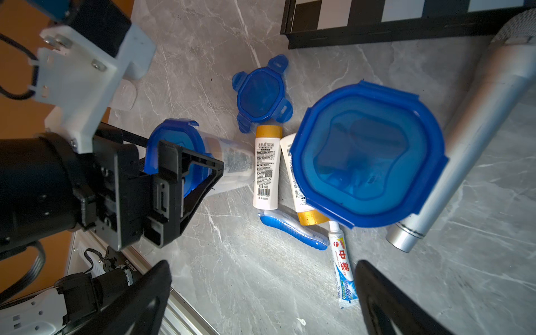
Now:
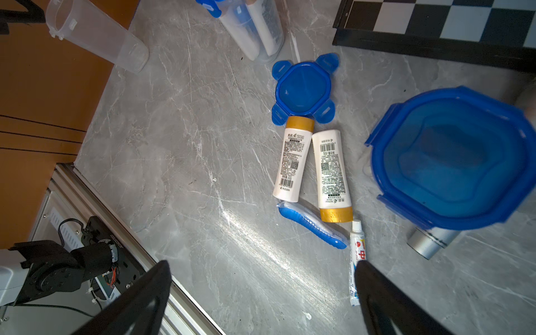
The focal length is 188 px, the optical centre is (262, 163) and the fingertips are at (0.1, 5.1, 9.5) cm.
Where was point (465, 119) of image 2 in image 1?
[368, 113]
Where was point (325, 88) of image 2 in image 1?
[279, 89]
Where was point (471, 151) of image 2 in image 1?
[377, 144]
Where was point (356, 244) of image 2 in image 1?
[334, 244]
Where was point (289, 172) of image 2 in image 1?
[265, 181]
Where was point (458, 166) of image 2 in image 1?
[367, 161]
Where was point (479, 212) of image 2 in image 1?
[393, 205]
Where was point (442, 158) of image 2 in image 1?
[352, 156]
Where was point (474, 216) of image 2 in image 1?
[389, 210]
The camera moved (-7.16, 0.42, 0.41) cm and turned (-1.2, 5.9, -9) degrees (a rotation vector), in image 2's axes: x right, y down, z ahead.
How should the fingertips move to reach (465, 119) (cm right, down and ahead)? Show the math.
Same point in image 1: (368, 113)
Lens distortion: small
Corrected for the turn = (368, 113) rotated by (1.2, -5.9, 9) degrees = (351, 126)
Shift in x = 351 − 465 = -114 px
Pixels from centre = 351 − 262 = 89 px
Depth = (focal length × move right − pixels from centre × move ahead) / shift = (188 × (-7.16) − 89 × 0.41) / (-114) = (-1346.08 − 36.49) / (-114) = -1382.57 / (-114) = 12.1 cm
Right of the camera ≈ 13.2 cm
Down from the camera ≈ -2.6 cm
Offset = (right, down, depth) − fingertips = (13.2, -2.6, 12.1) − (0.1, 5.1, 9.5) = (13.1, -7.7, 2.6) cm
Would the fingertips close on that exact spot? no
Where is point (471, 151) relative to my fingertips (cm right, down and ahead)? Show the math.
Same point in image 1: (377, 144)
Lens distortion: small
Corrected for the turn = (377, 144) rotated by (1.2, -5.9, 9) degrees = (354, 157)
Shift in x = 354 − 471 = -117 px
Pixels from centre = 354 − 262 = 92 px
Depth = (focal length × move right − pixels from centre × move ahead) / shift = (188 × (-7.16) − 92 × 0.41) / (-117) = (-1346.08 − 37.72) / (-117) = -1383.8 / (-117) = 11.8 cm
Right of the camera = (x − centre x) × depth / focal length = (471 − 262) × 11.8 / 188 = 13.1 cm
Down from the camera = (y − centre y) × depth / focal length = (151 − 163) × 11.8 / 188 = -0.8 cm
Offset = (right, down, depth) − fingertips = (13.1, -0.8, 11.8) − (0.1, 5.1, 9.5) = (13.0, -5.9, 2.3) cm
Would the fingertips close on that exact spot? no
